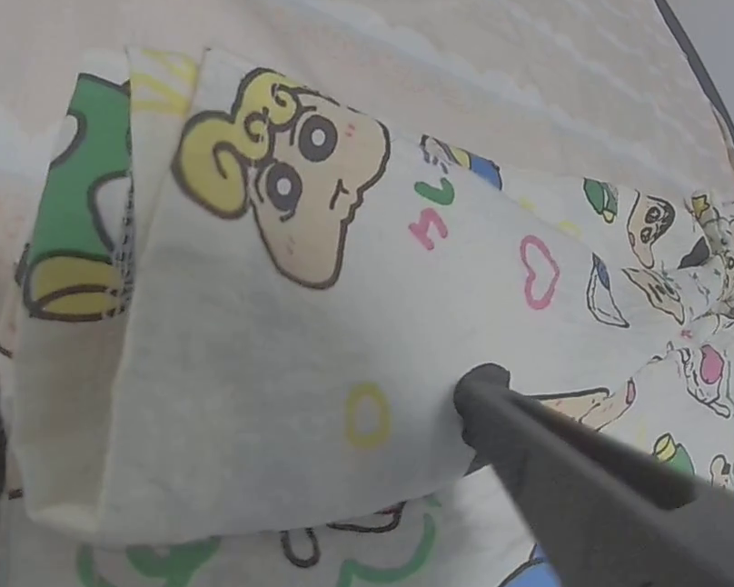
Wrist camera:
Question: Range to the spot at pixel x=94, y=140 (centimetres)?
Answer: roughly 6.6 cm

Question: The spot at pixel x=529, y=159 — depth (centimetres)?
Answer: roughly 20.2 cm

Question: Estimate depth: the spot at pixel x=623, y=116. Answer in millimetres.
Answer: roughly 332 mm

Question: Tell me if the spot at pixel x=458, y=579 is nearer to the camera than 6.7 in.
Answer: yes

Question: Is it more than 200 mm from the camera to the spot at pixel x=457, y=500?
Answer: no

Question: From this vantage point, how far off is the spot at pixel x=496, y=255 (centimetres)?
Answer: roughly 11.5 cm

